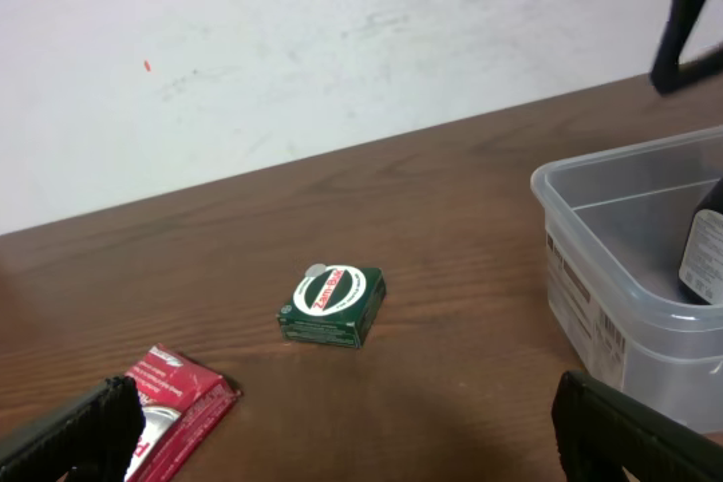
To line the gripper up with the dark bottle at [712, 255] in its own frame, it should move 210 millimetres to the right and 40 millimetres down.
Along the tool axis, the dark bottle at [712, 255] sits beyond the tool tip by 141 millimetres.
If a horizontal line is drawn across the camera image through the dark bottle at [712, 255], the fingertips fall below it.
